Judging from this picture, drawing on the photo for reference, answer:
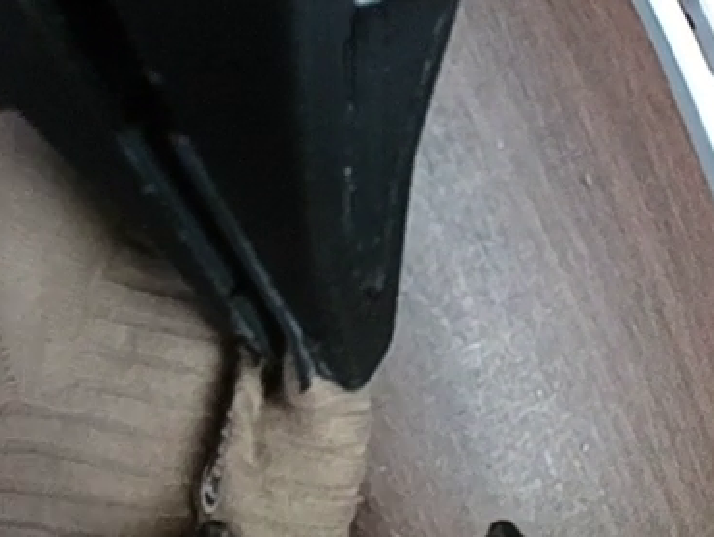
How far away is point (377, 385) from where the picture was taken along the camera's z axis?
12.6 cm

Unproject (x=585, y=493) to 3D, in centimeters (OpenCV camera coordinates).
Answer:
(5.1, 5.1, 13.6)

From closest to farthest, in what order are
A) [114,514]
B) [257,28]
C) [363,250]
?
[257,28], [363,250], [114,514]

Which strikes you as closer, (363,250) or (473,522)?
(363,250)

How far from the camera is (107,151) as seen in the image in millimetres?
73

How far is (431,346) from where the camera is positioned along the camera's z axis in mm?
129

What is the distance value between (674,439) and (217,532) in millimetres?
109

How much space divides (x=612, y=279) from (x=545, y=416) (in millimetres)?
34

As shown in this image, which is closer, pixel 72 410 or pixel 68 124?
pixel 68 124

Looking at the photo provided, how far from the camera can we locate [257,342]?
0.325 ft

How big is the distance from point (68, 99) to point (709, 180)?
14.4 cm

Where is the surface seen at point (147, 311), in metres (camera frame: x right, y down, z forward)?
(-0.036, 0.008, 0.109)

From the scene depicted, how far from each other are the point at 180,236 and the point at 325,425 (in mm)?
41

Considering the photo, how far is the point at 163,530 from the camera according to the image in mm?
110

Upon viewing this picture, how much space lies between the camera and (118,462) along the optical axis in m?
0.108

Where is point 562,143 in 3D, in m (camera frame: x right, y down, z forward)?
(0.045, -0.027, 0.136)

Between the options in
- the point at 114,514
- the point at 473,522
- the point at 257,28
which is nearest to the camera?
the point at 257,28

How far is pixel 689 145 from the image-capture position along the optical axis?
14.4cm

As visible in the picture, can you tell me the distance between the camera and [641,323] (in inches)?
5.49

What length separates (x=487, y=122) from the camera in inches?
5.21

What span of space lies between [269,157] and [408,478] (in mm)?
84

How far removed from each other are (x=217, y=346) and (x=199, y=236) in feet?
0.105
